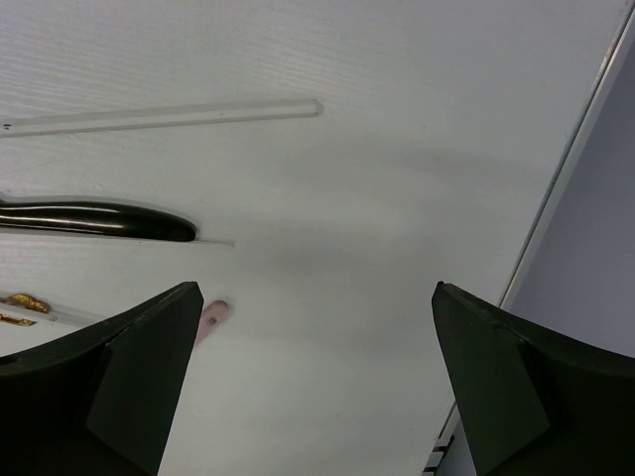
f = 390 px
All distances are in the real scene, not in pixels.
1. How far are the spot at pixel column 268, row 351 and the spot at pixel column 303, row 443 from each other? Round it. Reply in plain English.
It's about 10 cm.
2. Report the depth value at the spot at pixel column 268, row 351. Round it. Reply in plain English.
I'd estimate 26 cm.
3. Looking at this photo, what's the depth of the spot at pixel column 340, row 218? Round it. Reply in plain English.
Maybe 23 cm.
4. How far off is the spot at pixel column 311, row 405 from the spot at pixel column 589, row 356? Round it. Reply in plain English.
It comes to 25 cm.
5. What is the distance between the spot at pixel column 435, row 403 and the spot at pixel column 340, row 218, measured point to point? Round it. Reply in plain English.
The distance is about 19 cm.
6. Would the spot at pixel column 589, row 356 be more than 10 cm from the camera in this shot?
no
